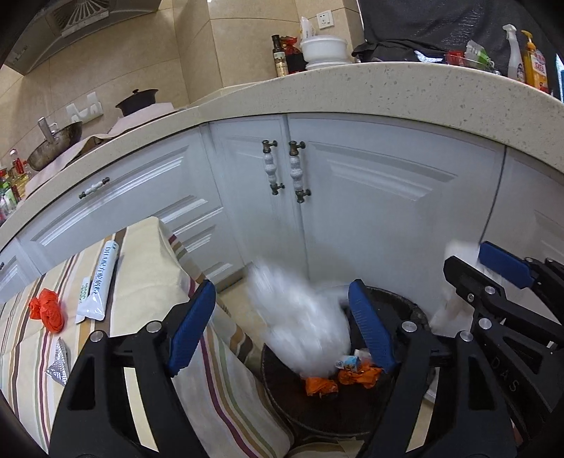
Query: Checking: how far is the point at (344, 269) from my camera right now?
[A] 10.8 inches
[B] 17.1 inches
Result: B
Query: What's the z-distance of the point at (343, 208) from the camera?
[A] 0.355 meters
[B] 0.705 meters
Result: A
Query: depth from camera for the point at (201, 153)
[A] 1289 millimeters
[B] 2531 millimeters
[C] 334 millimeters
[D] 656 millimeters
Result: D
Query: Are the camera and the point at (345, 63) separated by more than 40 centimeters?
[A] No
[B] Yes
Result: B
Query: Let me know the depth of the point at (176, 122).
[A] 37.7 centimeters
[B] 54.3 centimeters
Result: B
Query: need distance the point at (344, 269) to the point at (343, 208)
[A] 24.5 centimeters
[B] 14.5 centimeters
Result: B
